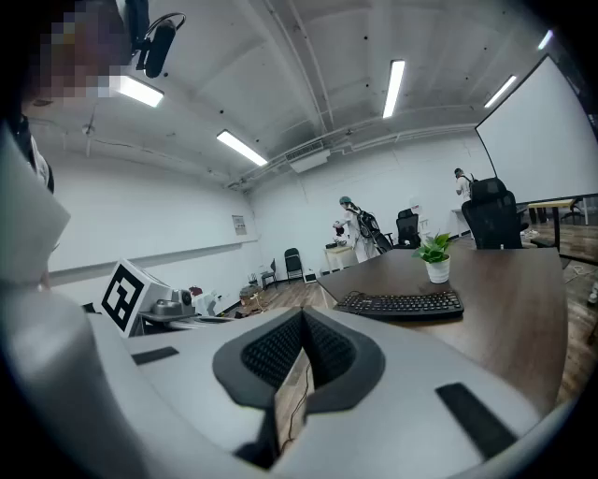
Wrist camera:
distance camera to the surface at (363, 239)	2.065m
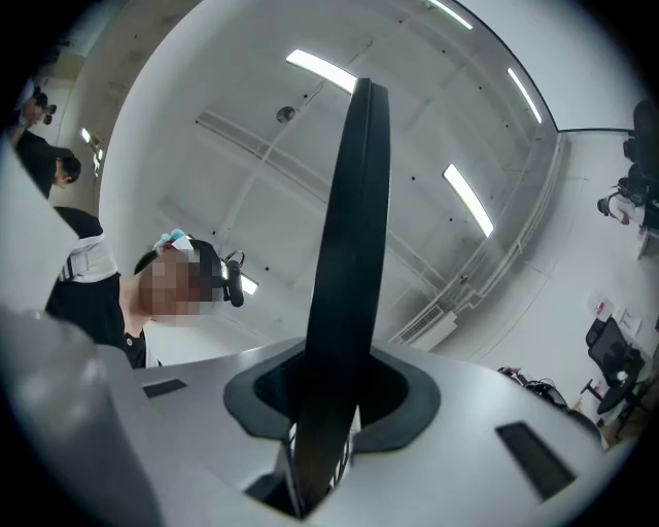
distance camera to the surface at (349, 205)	0.083m
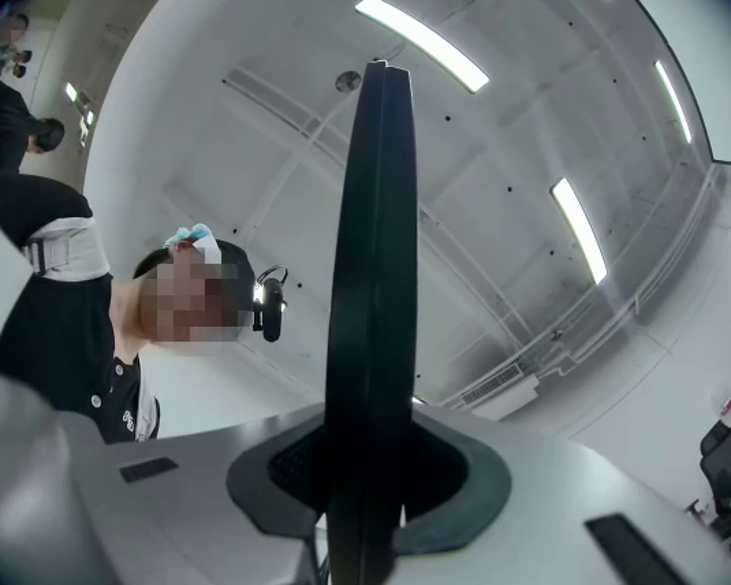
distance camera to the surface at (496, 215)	2.117m
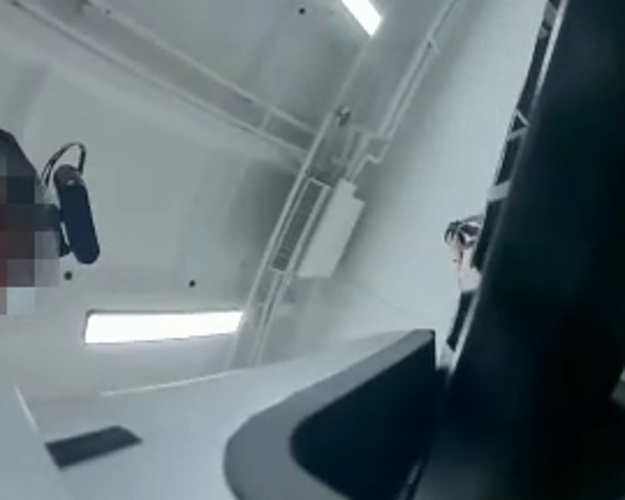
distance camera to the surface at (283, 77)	3.171m
